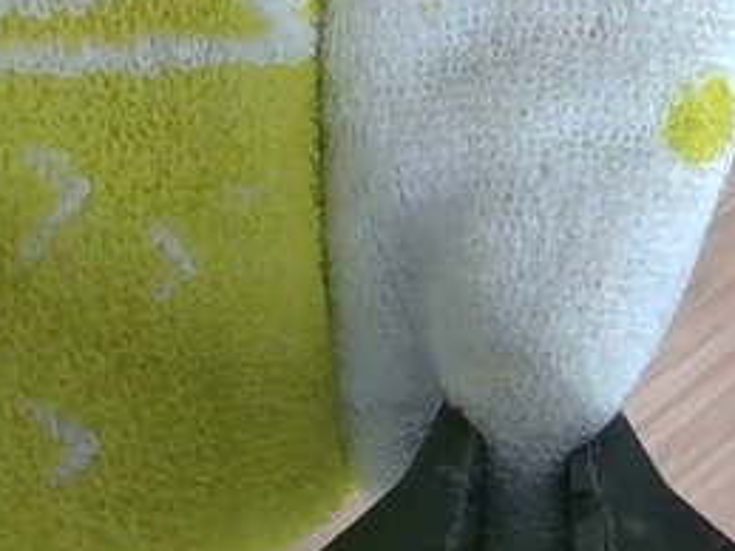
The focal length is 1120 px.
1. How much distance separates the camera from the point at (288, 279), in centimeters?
13.9 cm
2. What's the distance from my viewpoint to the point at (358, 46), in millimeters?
124 mm
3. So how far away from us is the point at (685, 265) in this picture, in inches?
4.9 in
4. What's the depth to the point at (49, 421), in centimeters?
13.6 cm
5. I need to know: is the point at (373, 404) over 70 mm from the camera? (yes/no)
Yes
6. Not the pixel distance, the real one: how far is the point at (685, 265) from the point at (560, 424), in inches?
0.9 in
